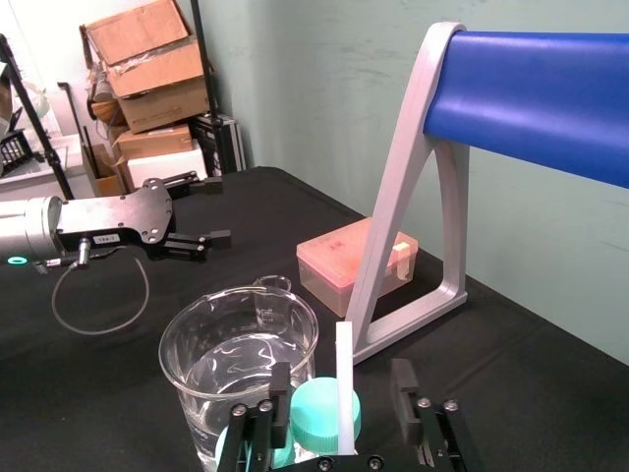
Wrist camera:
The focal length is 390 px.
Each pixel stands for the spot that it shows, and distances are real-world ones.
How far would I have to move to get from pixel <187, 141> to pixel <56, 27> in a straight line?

116.7 cm

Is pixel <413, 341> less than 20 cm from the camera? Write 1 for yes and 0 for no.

0

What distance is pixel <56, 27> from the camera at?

205.8 cm

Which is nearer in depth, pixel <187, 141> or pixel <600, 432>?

pixel <600, 432>

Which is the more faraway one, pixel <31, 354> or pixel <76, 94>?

pixel <76, 94>

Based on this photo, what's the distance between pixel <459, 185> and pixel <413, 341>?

15.7 cm

